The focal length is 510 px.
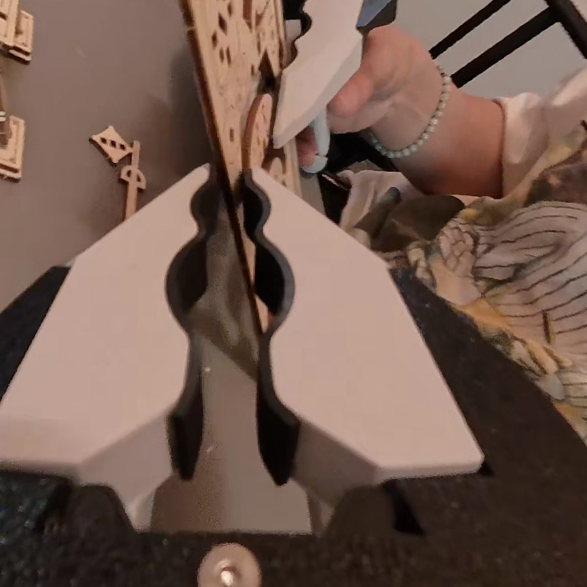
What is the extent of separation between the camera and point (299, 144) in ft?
0.87

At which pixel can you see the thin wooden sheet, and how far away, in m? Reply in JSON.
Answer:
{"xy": [240, 37], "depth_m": 0.130}

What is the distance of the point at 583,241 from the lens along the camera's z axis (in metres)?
0.31

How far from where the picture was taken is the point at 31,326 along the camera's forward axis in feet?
0.26

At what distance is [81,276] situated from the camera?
9.0 centimetres

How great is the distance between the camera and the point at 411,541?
0.06m

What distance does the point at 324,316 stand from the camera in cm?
8.9
